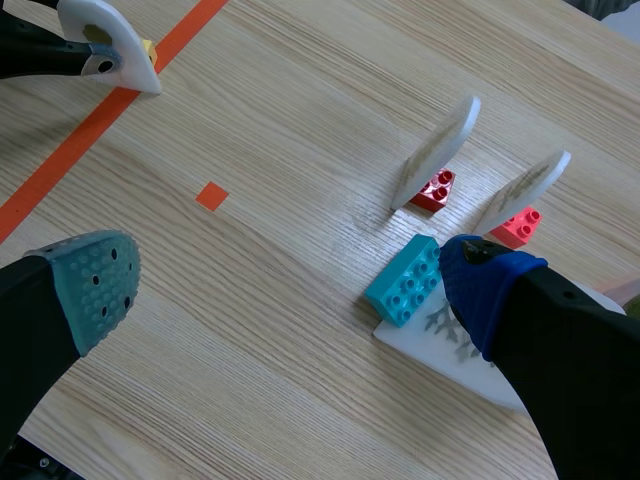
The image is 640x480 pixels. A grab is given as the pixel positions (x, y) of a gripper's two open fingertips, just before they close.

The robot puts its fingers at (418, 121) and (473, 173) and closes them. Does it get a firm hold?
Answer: Yes

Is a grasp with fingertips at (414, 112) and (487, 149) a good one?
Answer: Yes

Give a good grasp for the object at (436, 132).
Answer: [[426, 132], [469, 151]]

